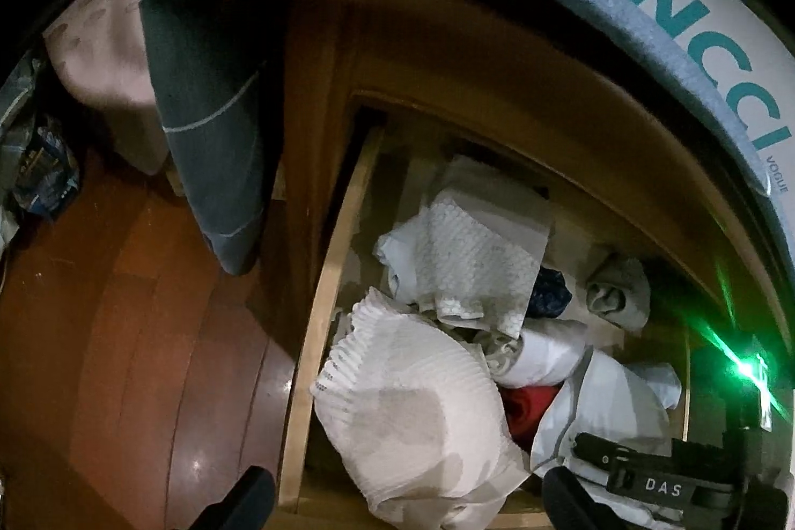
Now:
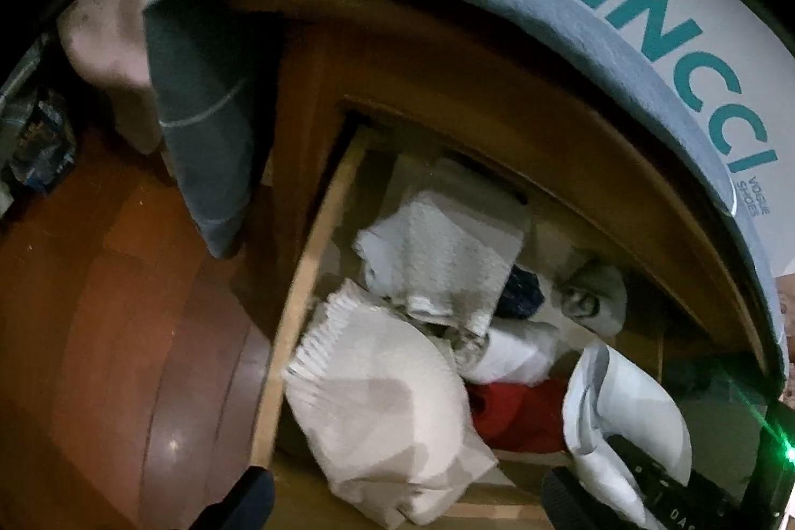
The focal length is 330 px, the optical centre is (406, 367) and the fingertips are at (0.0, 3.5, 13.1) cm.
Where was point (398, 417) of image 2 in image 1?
[431, 428]
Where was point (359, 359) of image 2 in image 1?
[389, 370]
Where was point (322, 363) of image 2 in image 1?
[351, 376]
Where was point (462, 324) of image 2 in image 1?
[494, 327]
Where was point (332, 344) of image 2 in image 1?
[361, 356]
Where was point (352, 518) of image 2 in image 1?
out of view
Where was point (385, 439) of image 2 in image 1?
[419, 453]
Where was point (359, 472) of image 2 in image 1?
[395, 489]
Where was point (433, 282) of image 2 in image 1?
[460, 284]
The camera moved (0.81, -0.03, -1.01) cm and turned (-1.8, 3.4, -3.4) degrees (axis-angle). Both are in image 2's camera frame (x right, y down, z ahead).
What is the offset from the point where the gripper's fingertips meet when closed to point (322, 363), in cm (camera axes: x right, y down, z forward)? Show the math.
In image 1: (351, 376)
Lens distortion: small
With the camera's turn undone = (351, 376) rotated by (1.8, -3.4, 3.4) degrees = (331, 362)
Shift in x = 331 - 322 = 9 px, too small to triangulate
Depth by eye ~ 17.4 cm
Right of the camera ~ -4.6 cm
Down from the camera ~ -0.2 cm
Offset = (right, down, depth) - fingertips = (-4.6, -0.2, 17.4) - (0.0, 3.5, 13.1) = (-4.6, -3.7, 4.3) cm
Is that point where the fingertips would close? no
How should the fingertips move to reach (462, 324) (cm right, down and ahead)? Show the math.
In image 1: (494, 327)
Lens distortion: too large to triangulate
Depth by eye ~ 21.1 cm
Right of the camera = (x - centre x) * depth / focal length = (462 - 406) * 21.1 / 330 = 3.6 cm
Down from the camera = (y - centre y) * depth / focal length = (324 - 367) * 21.1 / 330 = -2.7 cm
Offset = (right, down, depth) - fingertips = (3.6, -2.7, 21.1) - (0.0, 3.5, 13.1) = (3.6, -6.2, 8.0) cm
Is that point where the fingertips would close? no
